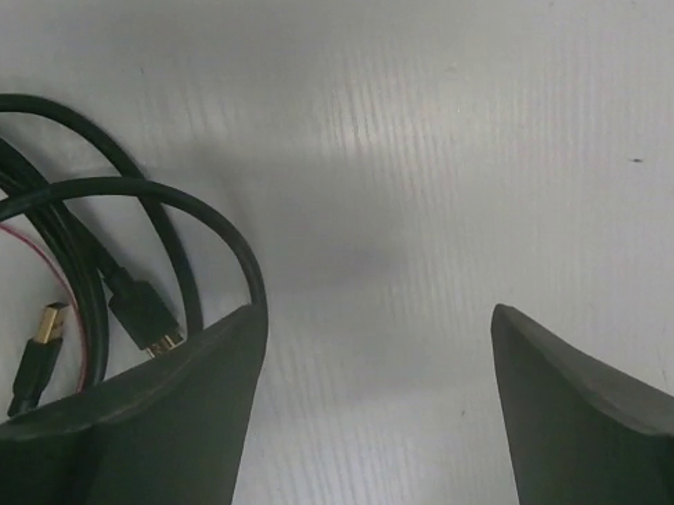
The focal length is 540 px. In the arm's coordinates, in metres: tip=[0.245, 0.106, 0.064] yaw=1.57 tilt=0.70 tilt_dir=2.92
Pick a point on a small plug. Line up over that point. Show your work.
Small plug: pixel (42, 349)
Where the gripper would land: (348, 281)
Error right in the image ≈ -0.104 m
Error up in the image ≈ -0.016 m
Image right, in the arm's axes = (cos(yaw), sin(yaw)) = (cos(1.57), sin(1.57)) = (0.001, 1.000)
Image up, in the arm's axes = (-sin(yaw), cos(yaw)) = (-1.000, 0.001)
Move = error right × image right + error up × image up = -0.104 × (0.001, 1.000) + (-0.016) × (-1.000, 0.001) = (0.016, -0.104) m
New position = tip + move = (0.245, 0.106) + (0.016, -0.104) = (0.261, 0.002) m
Distance to move = √(0.016² + (-0.104)²) = 0.105 m
Lined up before the move (within 0.02 m)? 0.105 ≥ 0.02, so no
